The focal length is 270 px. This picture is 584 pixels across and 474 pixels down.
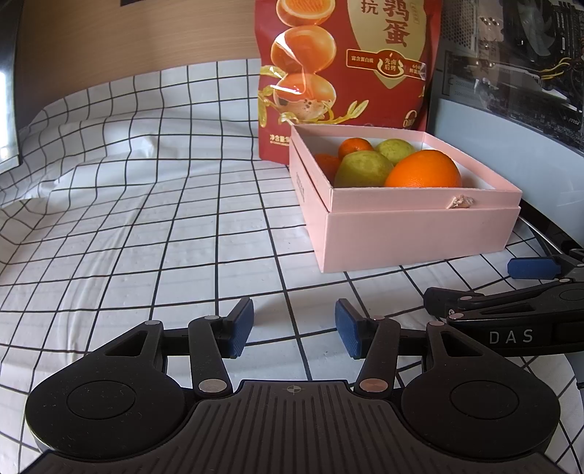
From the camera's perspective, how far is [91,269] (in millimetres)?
197

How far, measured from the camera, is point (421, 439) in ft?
0.132

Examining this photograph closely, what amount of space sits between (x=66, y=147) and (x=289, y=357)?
0.460 m

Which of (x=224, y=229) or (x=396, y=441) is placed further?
(x=224, y=229)

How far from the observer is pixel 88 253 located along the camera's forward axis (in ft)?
0.704

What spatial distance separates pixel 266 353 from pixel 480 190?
198mm

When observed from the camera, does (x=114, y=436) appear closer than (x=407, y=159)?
Yes

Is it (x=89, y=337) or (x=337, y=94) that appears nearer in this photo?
(x=89, y=337)

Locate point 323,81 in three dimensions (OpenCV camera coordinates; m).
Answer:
(0.040, -0.204, 0.306)

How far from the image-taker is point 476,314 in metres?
0.105

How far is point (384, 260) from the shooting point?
0.649 ft

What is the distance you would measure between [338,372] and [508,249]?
0.759ft

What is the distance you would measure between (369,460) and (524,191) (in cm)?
33.5

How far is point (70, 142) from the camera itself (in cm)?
31.0

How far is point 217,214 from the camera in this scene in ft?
0.888

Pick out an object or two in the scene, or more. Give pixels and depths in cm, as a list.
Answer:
- pink box [412, 233]: 18.6 cm
- checked cloth [146, 218]: 26.6 cm

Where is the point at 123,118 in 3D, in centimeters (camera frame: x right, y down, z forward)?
(-26.1, -18.8, 33.1)

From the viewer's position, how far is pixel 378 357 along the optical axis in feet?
0.237
